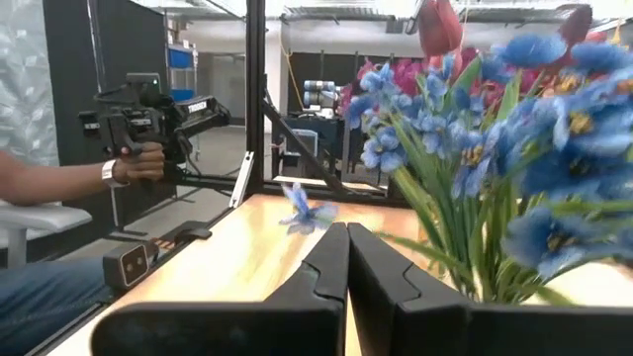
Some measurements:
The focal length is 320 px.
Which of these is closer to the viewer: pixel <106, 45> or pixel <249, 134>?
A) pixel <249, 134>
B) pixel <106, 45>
A
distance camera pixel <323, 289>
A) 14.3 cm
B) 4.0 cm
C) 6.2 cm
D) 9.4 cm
C
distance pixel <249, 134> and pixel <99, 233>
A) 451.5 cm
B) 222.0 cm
B
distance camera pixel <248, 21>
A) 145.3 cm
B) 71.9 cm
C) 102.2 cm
B
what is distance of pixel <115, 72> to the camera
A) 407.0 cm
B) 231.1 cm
B
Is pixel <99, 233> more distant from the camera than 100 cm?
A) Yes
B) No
A
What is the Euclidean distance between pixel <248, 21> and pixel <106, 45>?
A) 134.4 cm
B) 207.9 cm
B
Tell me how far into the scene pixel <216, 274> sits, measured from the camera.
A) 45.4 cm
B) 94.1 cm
A
